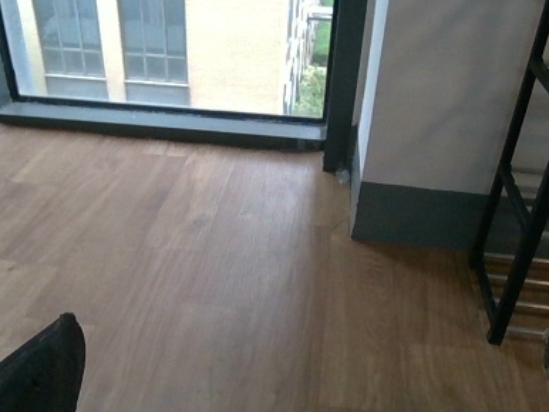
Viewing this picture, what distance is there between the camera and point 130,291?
88.9cm

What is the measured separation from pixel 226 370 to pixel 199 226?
1.143 ft

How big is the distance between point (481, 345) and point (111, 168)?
83.2cm

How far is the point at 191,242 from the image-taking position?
1002 mm

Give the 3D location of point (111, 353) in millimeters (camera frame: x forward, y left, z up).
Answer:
(779, 227, -205)

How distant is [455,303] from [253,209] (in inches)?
16.23

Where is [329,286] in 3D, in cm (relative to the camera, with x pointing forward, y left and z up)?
(90.1, -8.6, -12.7)

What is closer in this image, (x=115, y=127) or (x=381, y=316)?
(x=381, y=316)

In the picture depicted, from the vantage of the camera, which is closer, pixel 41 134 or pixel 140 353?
pixel 140 353

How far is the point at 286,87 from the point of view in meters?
1.439

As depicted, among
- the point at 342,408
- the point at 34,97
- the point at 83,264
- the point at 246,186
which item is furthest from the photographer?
the point at 34,97

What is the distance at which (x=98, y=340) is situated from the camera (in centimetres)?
79.9

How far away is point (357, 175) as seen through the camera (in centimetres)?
104.0

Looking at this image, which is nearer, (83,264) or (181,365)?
(181,365)

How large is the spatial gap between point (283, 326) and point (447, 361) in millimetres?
231

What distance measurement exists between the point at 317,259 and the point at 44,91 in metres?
1.016

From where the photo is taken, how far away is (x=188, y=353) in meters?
0.781

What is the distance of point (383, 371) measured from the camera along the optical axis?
760mm

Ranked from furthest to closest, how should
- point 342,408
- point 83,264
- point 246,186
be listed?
point 246,186
point 83,264
point 342,408

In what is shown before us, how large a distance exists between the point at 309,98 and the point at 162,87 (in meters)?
0.391

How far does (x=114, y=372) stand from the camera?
2.462 feet

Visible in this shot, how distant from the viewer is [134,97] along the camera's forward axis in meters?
1.525

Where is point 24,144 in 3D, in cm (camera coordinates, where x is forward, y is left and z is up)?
(134.7, 60.1, 14.9)
